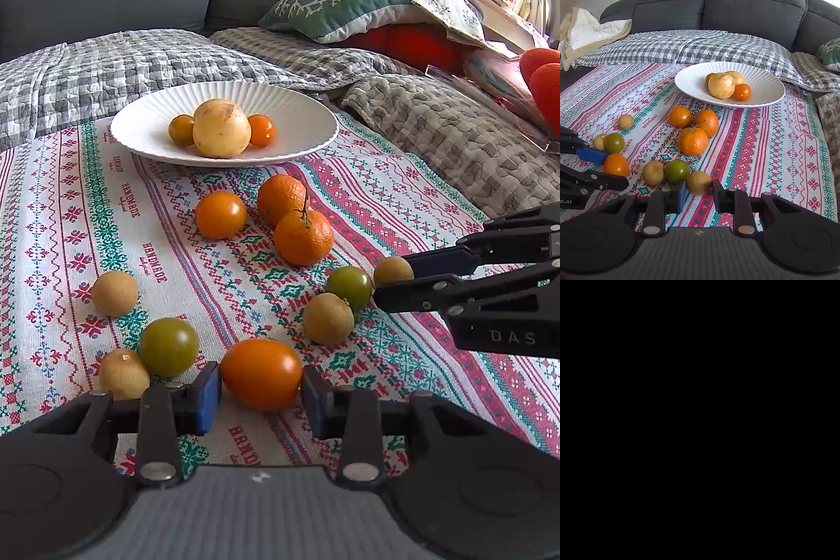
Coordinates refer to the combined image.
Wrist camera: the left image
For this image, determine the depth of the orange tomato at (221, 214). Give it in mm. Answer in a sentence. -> The range from the camera to the orange tomato at (221, 214) is 223 mm.
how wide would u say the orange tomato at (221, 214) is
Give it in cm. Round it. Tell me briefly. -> The orange tomato at (221, 214) has a width of 4 cm.
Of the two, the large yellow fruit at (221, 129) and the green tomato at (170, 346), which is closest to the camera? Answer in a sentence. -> Between the large yellow fruit at (221, 129) and the green tomato at (170, 346), the one that comes first in depth is the green tomato.
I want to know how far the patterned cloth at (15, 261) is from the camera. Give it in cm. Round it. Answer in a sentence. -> From where the picture was taken, the patterned cloth at (15, 261) is about 20 cm away.
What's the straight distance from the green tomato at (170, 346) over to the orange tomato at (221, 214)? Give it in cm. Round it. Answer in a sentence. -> The 3D distance between the green tomato at (170, 346) and the orange tomato at (221, 214) comes to 10 cm.
